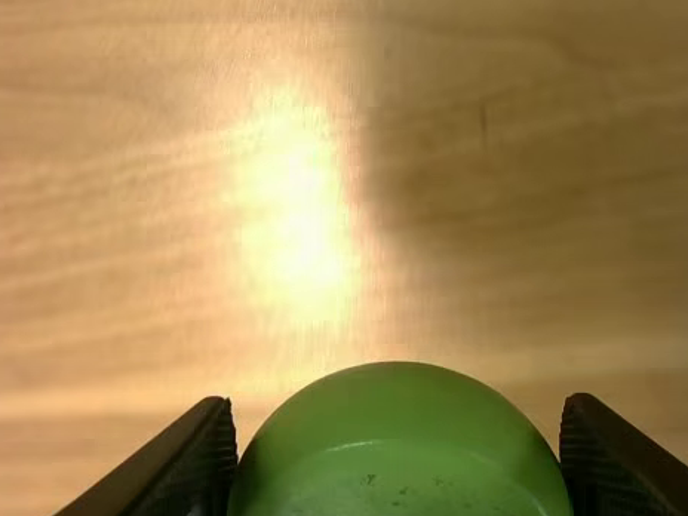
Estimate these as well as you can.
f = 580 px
Point column 438, row 374 nearer to the lens than the table at column 134, row 63?

Yes.

Give an estimate of the distance between point column 552, row 359 and point column 119, row 444. I need it in cm. Round it. Write numbers in words.

Fourteen centimetres.

How much distance separates the camera from point column 276, row 140? I need it in cm. Round it. Write numbers in words.

Fifteen centimetres.

How far away does point column 119, row 444 sit from the point where this was shot? I need it in cm. Round it. Write numbers in words.

Twenty centimetres.

